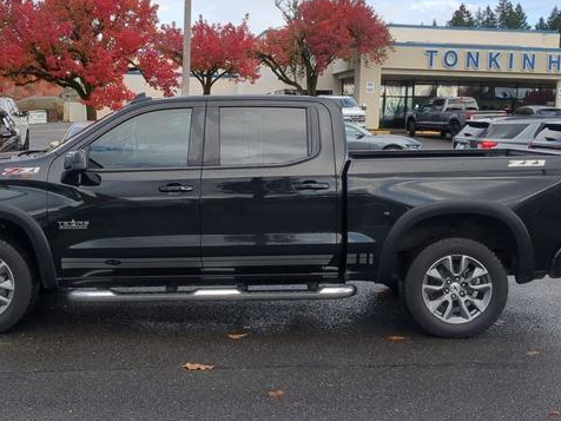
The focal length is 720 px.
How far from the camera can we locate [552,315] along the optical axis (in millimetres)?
6608

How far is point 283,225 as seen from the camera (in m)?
5.58

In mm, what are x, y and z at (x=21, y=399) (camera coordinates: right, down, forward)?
(-1629, 1189, 4462)

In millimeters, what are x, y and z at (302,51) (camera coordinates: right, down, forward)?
(1160, -8480, 38023)

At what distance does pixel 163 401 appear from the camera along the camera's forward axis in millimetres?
4490

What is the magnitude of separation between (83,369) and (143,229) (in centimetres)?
114

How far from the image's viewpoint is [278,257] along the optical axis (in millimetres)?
5605

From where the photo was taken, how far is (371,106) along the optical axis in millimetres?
37639

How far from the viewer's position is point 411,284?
576cm

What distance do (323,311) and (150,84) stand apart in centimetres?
1655

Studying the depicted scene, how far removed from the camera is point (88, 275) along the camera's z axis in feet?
18.2

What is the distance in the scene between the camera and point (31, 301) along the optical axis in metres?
5.62

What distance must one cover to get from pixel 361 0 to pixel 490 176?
3308 centimetres

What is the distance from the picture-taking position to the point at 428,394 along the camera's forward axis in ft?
15.5

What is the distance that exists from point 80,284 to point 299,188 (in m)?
1.90

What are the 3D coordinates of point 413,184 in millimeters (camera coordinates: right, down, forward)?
(1034, -204, 5649)

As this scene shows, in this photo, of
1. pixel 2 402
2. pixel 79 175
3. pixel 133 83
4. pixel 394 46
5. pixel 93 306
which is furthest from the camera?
pixel 133 83

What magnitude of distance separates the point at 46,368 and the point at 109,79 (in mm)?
15714

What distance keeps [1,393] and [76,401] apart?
0.52 meters

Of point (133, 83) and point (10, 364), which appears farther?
point (133, 83)

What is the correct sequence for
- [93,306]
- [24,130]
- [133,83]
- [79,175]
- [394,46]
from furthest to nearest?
1. [133,83]
2. [394,46]
3. [24,130]
4. [93,306]
5. [79,175]

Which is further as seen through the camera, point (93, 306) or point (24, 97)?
point (24, 97)

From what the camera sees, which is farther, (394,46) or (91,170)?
(394,46)
